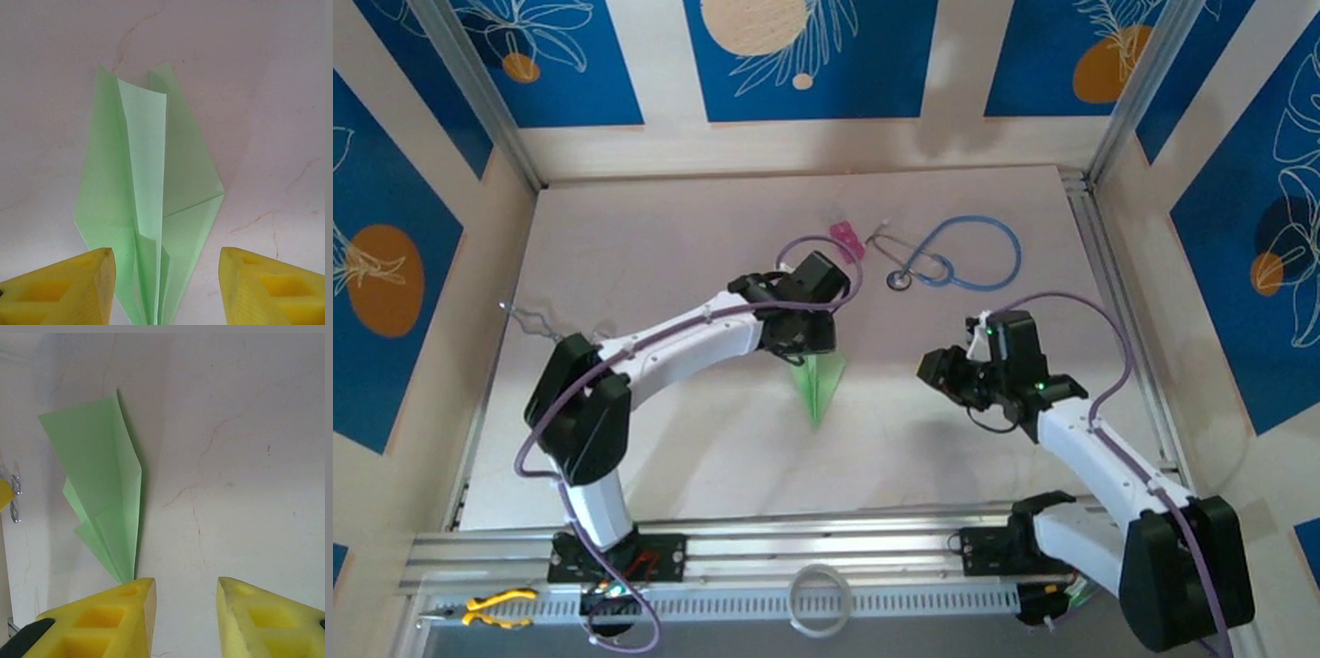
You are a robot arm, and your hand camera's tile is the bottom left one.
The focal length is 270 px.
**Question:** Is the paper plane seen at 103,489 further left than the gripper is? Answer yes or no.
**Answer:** yes

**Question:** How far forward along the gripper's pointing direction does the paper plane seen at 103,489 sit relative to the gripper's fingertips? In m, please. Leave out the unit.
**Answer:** 0.170

